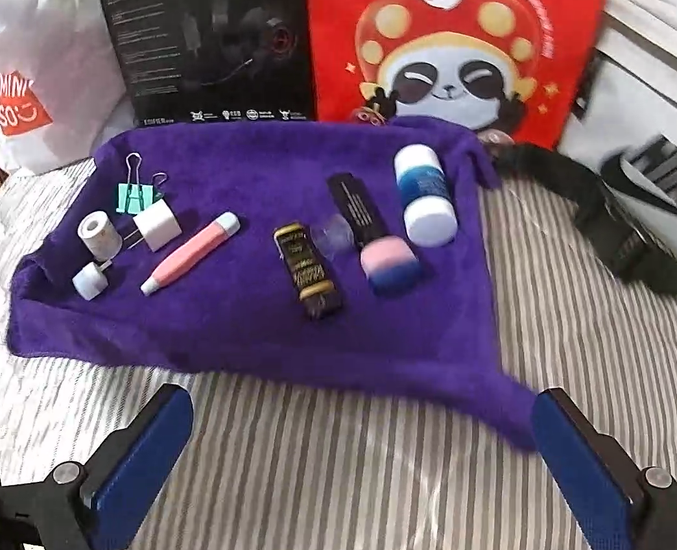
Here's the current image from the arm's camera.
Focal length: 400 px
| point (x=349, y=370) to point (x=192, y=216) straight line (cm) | 19.4 |
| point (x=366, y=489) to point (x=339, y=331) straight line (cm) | 9.7 |
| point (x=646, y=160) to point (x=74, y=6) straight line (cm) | 55.3 |
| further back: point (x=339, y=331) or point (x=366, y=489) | point (x=339, y=331) |
